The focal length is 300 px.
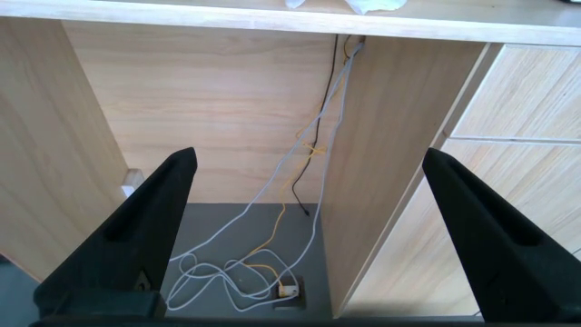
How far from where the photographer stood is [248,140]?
39.86 inches

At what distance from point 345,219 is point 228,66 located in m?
0.53

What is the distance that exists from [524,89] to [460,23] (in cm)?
12.0

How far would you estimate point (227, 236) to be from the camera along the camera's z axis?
3.778ft

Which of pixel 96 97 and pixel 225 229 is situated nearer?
pixel 96 97

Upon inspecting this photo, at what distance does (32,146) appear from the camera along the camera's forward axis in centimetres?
66.0

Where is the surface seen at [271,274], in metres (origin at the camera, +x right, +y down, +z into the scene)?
(-0.063, 0.361, 1.069)

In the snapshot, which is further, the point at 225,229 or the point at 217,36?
the point at 225,229

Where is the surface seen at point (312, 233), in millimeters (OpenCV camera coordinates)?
(86, 240, 1167)

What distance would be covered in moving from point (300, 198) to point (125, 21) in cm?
100.2

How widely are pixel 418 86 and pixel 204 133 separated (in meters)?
0.71

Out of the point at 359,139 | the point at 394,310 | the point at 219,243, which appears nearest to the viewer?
the point at 359,139

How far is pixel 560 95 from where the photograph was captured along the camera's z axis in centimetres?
33.8

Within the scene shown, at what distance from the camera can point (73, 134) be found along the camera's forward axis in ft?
2.58

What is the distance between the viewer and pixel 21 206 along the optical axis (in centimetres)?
64.5

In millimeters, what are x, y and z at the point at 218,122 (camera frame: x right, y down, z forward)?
(-224, -152, 960)

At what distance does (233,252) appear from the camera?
1115 mm

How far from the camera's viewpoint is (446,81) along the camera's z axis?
0.39 m

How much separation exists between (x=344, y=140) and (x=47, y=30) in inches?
30.07

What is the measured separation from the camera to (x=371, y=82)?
0.66 metres

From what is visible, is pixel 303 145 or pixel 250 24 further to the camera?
pixel 303 145

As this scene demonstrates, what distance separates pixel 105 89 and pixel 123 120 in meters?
0.11

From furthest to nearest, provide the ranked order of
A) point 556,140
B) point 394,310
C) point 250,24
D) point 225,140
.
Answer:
point 225,140
point 394,310
point 556,140
point 250,24
